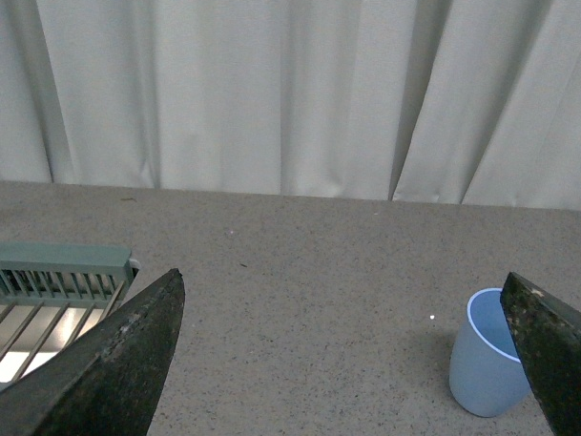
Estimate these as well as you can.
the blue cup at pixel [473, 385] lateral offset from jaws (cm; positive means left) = -14.0
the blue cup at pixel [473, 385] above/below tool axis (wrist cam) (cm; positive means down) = 22.9
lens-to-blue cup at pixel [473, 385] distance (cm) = 33.2
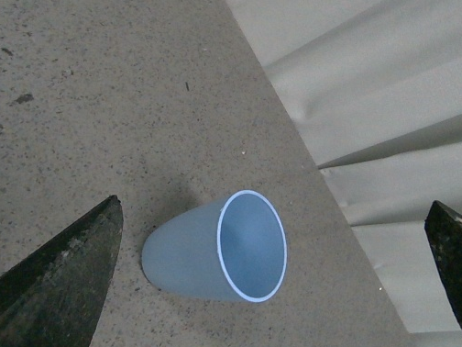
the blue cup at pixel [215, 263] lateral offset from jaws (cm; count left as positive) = 2.4
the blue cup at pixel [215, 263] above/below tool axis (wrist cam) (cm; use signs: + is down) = 11.6
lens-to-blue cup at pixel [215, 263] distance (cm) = 23.7
